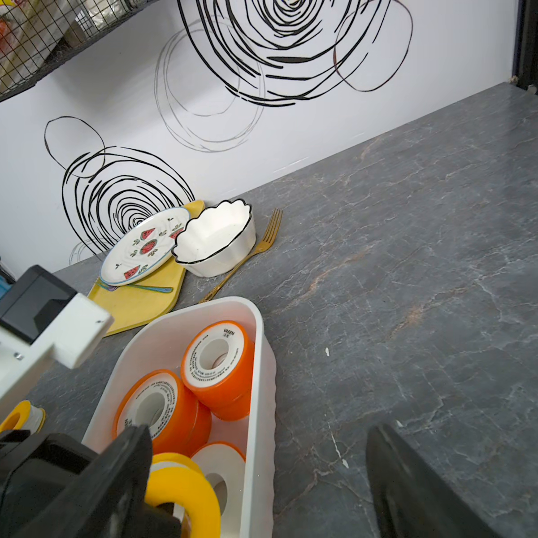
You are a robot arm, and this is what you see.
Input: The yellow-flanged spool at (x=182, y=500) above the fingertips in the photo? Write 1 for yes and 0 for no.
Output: 0.
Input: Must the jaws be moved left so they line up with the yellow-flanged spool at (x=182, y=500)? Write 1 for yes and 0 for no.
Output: 1
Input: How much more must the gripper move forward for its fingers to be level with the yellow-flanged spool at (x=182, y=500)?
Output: 0.028 metres or so.
